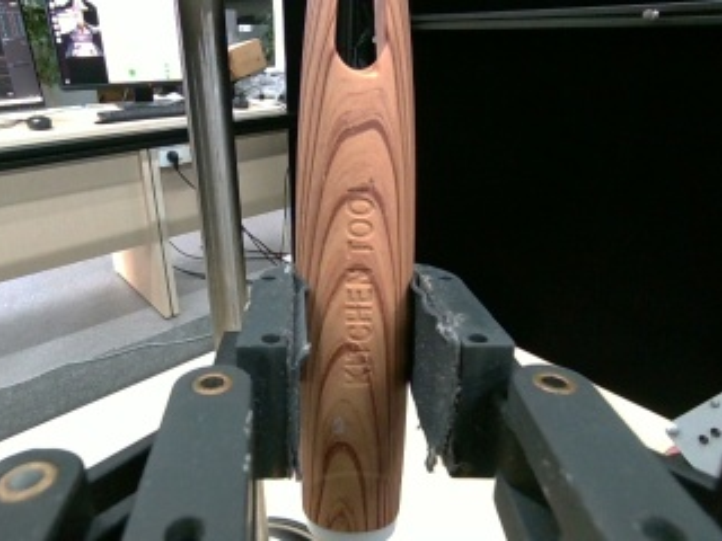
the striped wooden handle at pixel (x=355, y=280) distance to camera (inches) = 3.8
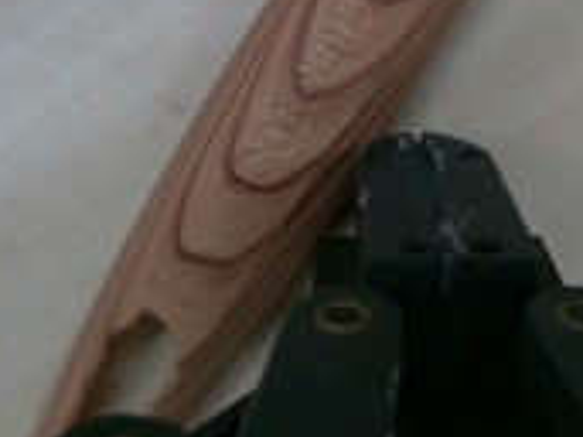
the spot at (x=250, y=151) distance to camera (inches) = 4.6
